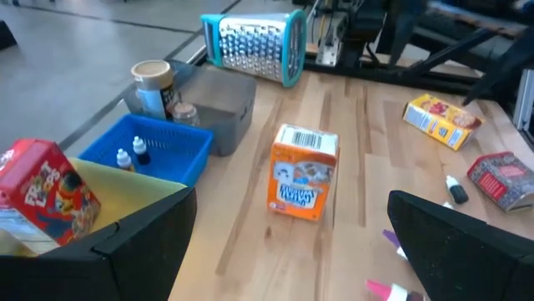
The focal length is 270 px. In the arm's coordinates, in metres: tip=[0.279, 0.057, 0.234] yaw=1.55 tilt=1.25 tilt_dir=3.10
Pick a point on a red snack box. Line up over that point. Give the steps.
Red snack box: pixel (48, 203)
Going straight down, the gripper lands: below the image
Error right in the image ~ -0.229 m
Error up in the image ~ 0.109 m
Image right, in the arm's axes = (cos(yaw), sin(yaw)) = (cos(1.55), sin(1.55)) = (0.021, 1.000)
Image up, in the arm's axes = (-sin(yaw), cos(yaw)) = (-1.000, 0.021)
Move = error right * image right + error up * image up = -0.229 * (0.021, 1.000) + 0.109 * (-1.000, 0.021) = (-0.114, -0.227) m
Target = tip + move = (0.279, 0.057) + (-0.114, -0.227) = (0.165, -0.170) m
Distance to move = sqrt((-0.114)**2 + (-0.227)**2) = 0.254 m
Lined up before moving (within 0.02 m)? 0.254 >= 0.02, so no
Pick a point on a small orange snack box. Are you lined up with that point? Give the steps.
Small orange snack box: pixel (304, 150)
Going straight down, the gripper lands: below the image
Error right in the image ~ 0.033 m
Error up in the image ~ 0.156 m
Image right, in the arm's axes = (cos(yaw), sin(yaw)) = (cos(1.55), sin(1.55)) = (0.021, 1.000)
Image up, in the arm's axes = (-sin(yaw), cos(yaw)) = (-1.000, 0.021)
Move = error right * image right + error up * image up = 0.033 * (0.021, 1.000) + 0.156 * (-1.000, 0.021) = (-0.155, 0.036) m
Target = tip + move = (0.279, 0.057) + (-0.155, 0.036) = (0.124, 0.093) m
Distance to move = sqrt((-0.155)**2 + 0.036**2) = 0.159 m
Lined up (within 0.02 m)? 0.159 >= 0.02, so no
